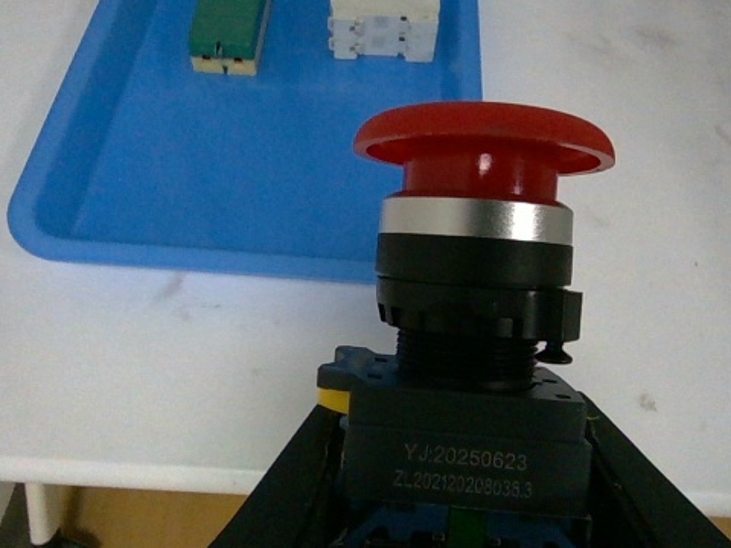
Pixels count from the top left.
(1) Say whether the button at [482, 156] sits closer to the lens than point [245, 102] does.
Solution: yep
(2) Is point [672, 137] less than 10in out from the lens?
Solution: nope
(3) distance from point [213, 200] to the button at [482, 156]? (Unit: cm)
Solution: about 31.8cm
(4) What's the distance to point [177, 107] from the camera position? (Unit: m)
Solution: about 0.413m
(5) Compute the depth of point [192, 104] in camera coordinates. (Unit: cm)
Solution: about 41.4cm
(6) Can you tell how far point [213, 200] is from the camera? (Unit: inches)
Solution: about 14.8in
